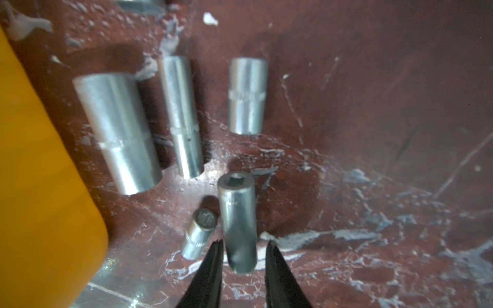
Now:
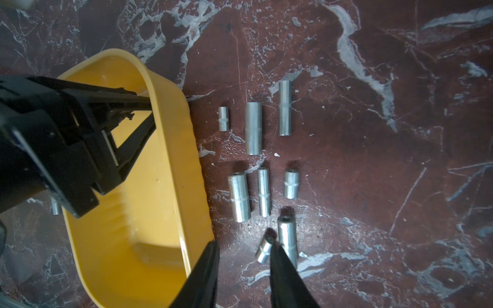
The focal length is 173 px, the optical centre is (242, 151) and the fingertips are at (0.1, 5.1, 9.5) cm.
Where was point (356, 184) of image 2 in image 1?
[398, 94]
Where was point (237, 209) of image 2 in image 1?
[119, 167]
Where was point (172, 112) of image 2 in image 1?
out of view
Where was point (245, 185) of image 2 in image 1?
[134, 107]
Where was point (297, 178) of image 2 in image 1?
[261, 79]
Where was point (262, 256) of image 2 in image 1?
[189, 249]
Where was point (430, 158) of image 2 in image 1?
out of view
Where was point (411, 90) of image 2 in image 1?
out of view
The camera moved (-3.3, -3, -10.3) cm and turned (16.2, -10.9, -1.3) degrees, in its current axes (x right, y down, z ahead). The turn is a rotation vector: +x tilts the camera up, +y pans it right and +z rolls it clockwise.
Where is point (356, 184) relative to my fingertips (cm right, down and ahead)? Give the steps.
Match in image 1: (398, 94)
Lens distortion: small
Corrected for the turn = (398, 94) rotated by (-16.2, 10.9, 1.3) degrees = (460, 143)
Disparity in x = 460 − 356 = 104 px
Pixels from centre = 460 − 242 = 218 px
Depth = (focal length × move right − pixels from centre × move ahead) ÷ disparity = (173 × (-3.3) − 218 × (-10.3)) ÷ 104 = (-570.9 − (-2245.4)) ÷ 104 = 1674.5 ÷ 104 = 16.1 cm
Right of the camera ≈ 10.6 cm
Down from the camera ≈ 2.9 cm
Offset = (right, down, depth) − fingertips = (10.6, 2.9, 16.1) − (0.1, 5.1, 9.5) = (10.5, -2.2, 6.6) cm
Would closing now pinch that exact spot? no
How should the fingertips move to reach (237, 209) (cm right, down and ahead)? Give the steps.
Match in image 1: (119, 167)
Lens distortion: small
Corrected for the turn = (119, 167) rotated by (-16.2, 10.9, 1.3) degrees = (157, 212)
Disparity in x = 157 − 237 = -80 px
Pixels from centre = 157 − 242 = -85 px
Depth = (focal length × move right − pixels from centre × move ahead) ÷ disparity = (173 × (-3.3) − (-85) × (-10.3)) ÷ (-80) = (-570.9 − 875.5) ÷ (-80) = -1446.4 ÷ (-80) = 18.1 cm
Right of the camera ≈ -0.6 cm
Down from the camera ≈ 5.7 cm
Offset = (right, down, depth) − fingertips = (-0.6, 5.7, 18.1) − (0.1, 5.1, 9.5) = (-0.7, 0.6, 8.6) cm
Would closing now pinch that exact spot? no
